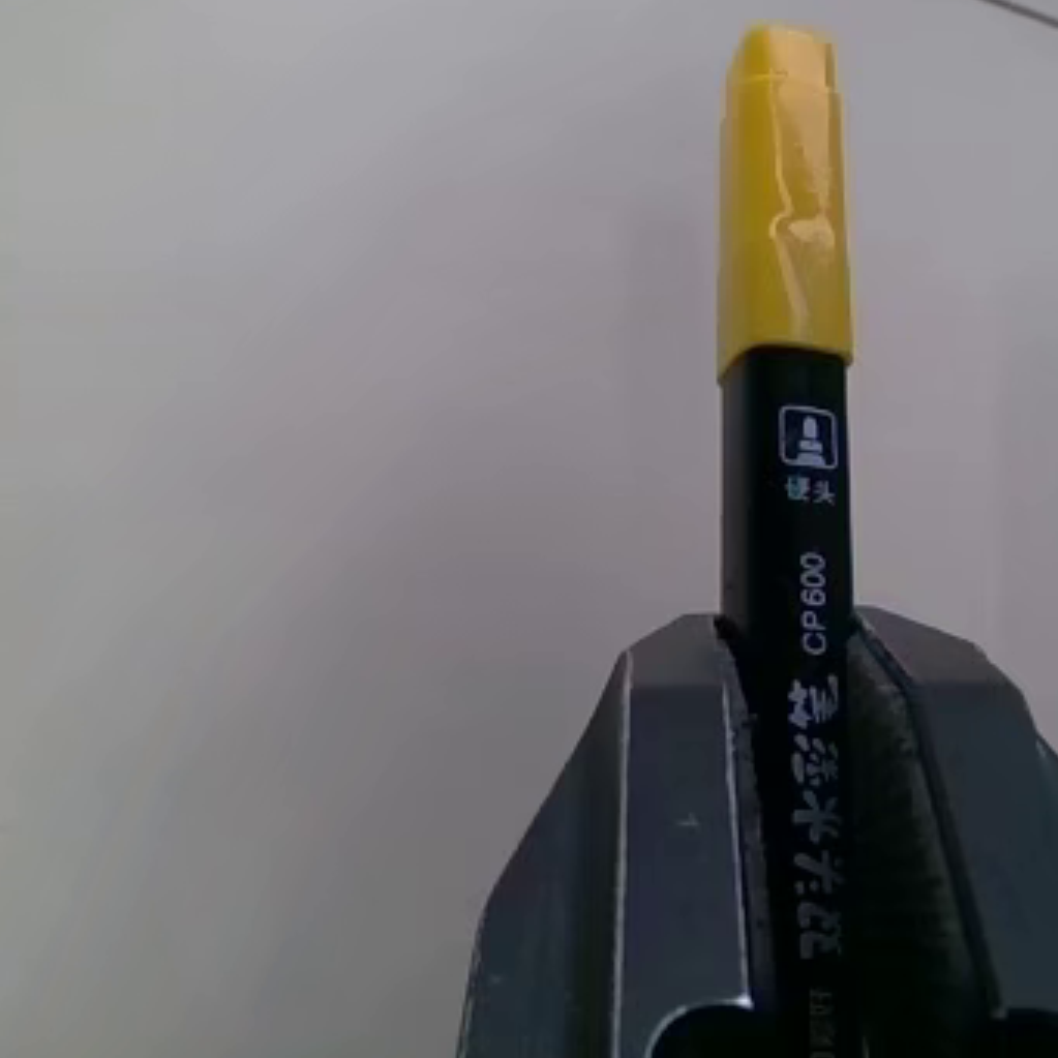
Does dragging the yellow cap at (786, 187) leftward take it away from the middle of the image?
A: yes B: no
B
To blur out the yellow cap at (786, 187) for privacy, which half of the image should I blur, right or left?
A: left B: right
B
